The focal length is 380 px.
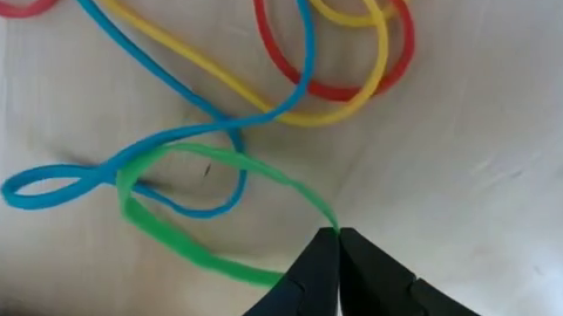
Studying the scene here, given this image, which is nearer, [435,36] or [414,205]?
[435,36]

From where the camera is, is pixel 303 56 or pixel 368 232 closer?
pixel 303 56

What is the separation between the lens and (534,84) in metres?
0.087

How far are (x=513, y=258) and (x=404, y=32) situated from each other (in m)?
0.077

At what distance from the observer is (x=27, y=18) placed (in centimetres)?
9.3

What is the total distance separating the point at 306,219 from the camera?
11.2cm

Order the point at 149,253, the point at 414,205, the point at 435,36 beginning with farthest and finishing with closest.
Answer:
the point at 149,253
the point at 414,205
the point at 435,36

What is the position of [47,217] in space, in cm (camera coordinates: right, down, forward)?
(-7.6, 1.9, 12.3)

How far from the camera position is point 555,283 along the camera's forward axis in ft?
0.374

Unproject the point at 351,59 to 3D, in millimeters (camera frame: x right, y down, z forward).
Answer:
(16, -23, 89)

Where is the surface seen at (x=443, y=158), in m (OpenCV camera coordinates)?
(0.042, 0.000, 0.098)

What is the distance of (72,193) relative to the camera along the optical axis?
0.374 ft

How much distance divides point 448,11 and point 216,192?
0.075 m

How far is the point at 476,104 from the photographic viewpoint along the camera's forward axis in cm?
9.0

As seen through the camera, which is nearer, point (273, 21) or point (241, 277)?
point (273, 21)

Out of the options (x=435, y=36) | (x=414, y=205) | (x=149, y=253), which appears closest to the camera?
(x=435, y=36)

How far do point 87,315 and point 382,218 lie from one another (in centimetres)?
12.1

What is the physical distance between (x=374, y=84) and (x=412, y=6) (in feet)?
0.059

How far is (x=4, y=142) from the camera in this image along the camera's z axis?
4.36 inches

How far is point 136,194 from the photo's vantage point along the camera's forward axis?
11.4cm

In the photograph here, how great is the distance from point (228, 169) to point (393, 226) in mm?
51

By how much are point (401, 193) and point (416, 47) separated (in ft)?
0.130

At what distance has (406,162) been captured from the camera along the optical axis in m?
0.100
